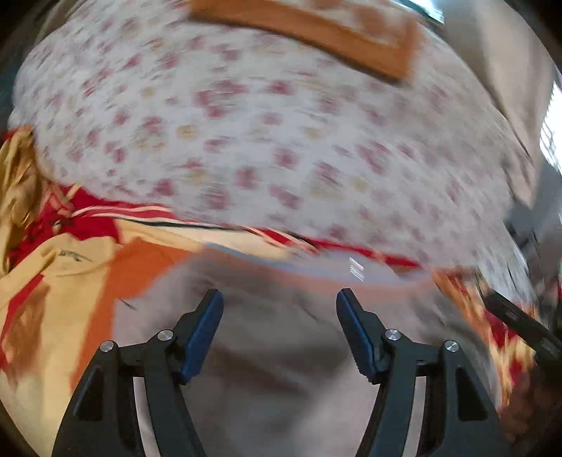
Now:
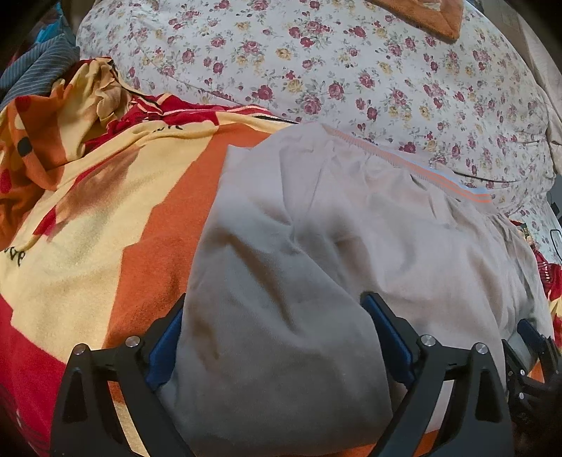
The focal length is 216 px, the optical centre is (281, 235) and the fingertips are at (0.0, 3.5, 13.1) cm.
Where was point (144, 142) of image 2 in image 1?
[50, 278]
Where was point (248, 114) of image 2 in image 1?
[148, 220]
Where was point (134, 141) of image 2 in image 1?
[45, 265]
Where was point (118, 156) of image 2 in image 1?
[33, 295]
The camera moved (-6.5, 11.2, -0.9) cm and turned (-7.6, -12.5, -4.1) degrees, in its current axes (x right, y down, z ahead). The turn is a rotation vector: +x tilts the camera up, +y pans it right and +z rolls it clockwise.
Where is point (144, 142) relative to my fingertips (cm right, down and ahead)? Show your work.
Match in image 1: (50, 278)
Lens distortion: too large to triangulate
Depth by eye ~ 18.5 cm
Right of the camera ~ -14.9 cm
Down from the camera ~ -10.2 cm
From the fingertips = (right, down, depth) - fingertips = (-14.9, -10.2, 18.5) - (0.0, 3.5, 13.1) = (-14.9, -13.7, 5.4) cm
Between the fingers? no
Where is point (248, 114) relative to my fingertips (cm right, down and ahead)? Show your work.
Match in image 1: (148, 220)
Lens distortion: too large to triangulate
Depth by eye ~ 28.0 cm
Right of the camera ~ -4.8 cm
Down from the camera ~ -17.8 cm
From the fingertips = (right, down, depth) - fingertips = (-4.8, -17.8, 28.0) - (0.0, 3.5, 13.1) = (-4.8, -21.3, 14.9) cm
Between the fingers? no
